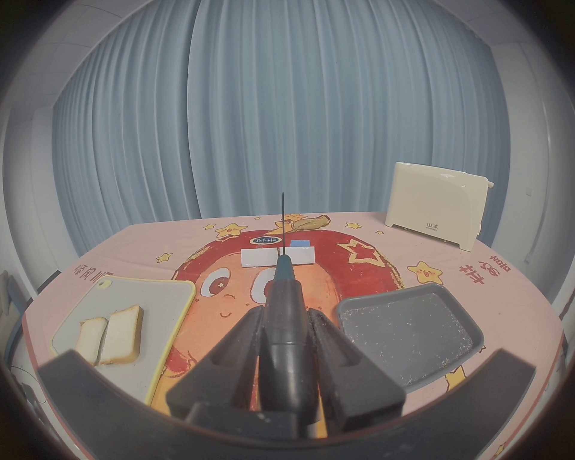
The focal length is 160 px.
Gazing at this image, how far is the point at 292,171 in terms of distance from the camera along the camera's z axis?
2.813 ft

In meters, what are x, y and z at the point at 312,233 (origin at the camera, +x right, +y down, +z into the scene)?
(0.055, 0.006, 0.337)

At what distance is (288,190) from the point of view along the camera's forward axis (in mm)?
907

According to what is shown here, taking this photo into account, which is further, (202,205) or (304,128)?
(202,205)

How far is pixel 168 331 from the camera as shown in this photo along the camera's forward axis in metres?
0.125

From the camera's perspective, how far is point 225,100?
68.4cm

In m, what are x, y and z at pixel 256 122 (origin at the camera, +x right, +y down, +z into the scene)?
(-0.167, -0.591, 0.736)

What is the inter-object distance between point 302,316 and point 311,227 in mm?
306

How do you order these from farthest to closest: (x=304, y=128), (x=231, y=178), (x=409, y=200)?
(x=231, y=178)
(x=304, y=128)
(x=409, y=200)

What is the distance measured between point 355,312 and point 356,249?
0.140 m

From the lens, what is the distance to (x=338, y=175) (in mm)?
861

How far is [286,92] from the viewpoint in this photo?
67.3cm

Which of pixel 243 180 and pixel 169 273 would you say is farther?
pixel 243 180

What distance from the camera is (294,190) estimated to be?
90.1 cm

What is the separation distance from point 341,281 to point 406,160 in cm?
104.0

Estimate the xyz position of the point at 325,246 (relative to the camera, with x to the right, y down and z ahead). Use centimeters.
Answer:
(7.1, 3.0, 28.5)

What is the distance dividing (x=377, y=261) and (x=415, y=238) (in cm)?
14.7

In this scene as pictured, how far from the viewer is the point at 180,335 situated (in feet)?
0.417

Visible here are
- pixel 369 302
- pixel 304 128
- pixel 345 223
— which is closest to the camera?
pixel 369 302

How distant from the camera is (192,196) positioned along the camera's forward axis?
0.910m

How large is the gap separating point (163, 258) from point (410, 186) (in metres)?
0.544

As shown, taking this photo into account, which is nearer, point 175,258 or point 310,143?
point 175,258

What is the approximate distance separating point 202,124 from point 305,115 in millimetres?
598
